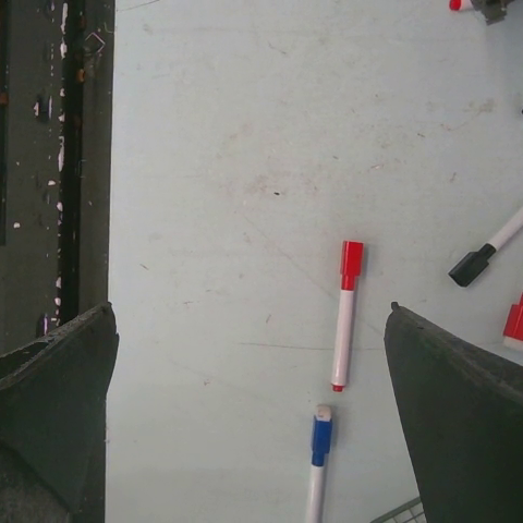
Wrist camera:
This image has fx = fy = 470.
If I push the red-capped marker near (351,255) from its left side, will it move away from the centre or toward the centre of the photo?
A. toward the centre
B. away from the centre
B.
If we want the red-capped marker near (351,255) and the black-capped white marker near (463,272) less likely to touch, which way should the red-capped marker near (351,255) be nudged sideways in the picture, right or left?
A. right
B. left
B.
